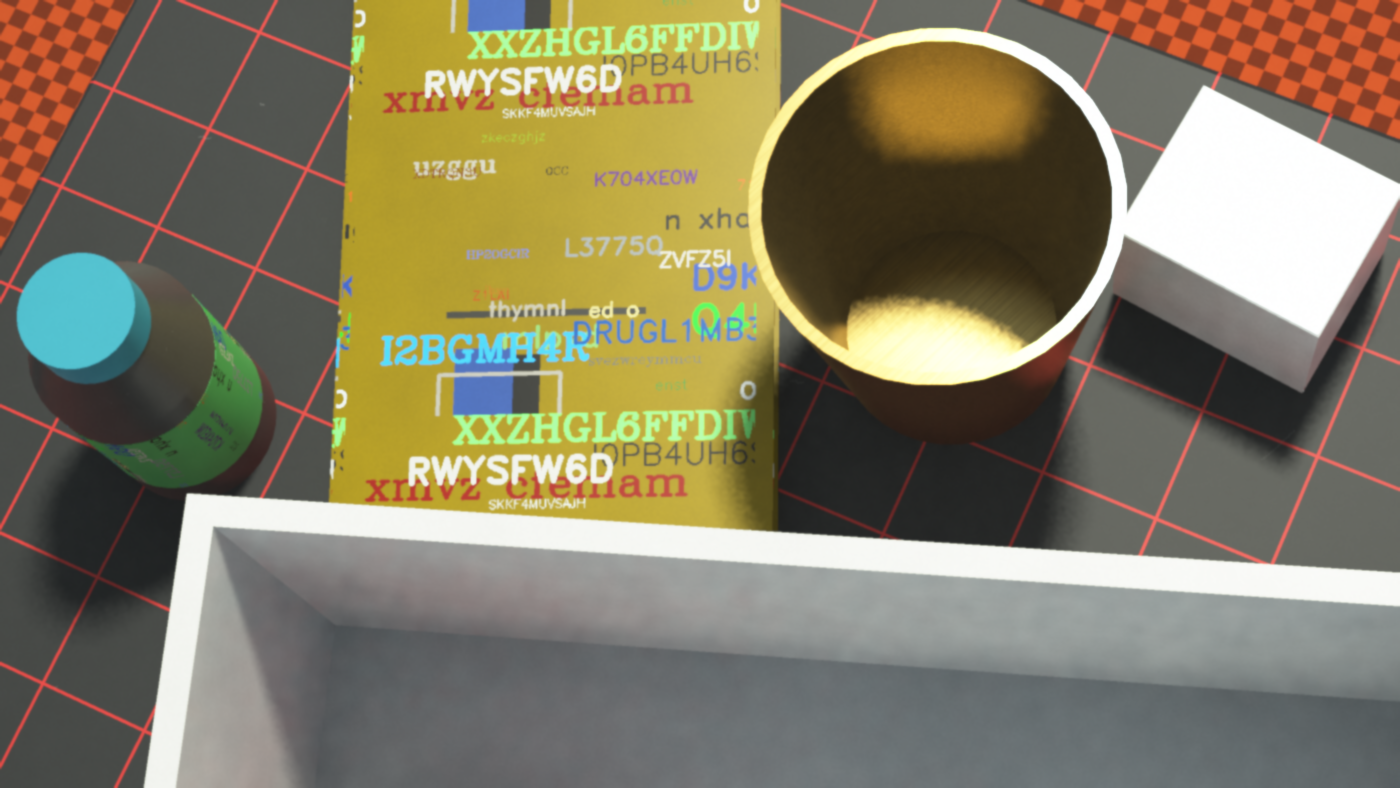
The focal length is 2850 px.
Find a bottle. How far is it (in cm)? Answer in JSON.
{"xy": [145, 374], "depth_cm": 71.3}
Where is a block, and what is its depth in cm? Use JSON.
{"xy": [1254, 238], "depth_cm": 72.0}
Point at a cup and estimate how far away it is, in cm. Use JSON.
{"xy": [939, 226], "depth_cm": 77.8}
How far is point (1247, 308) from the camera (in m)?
0.722
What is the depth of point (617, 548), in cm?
64.7
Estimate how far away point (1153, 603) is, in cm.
64.5
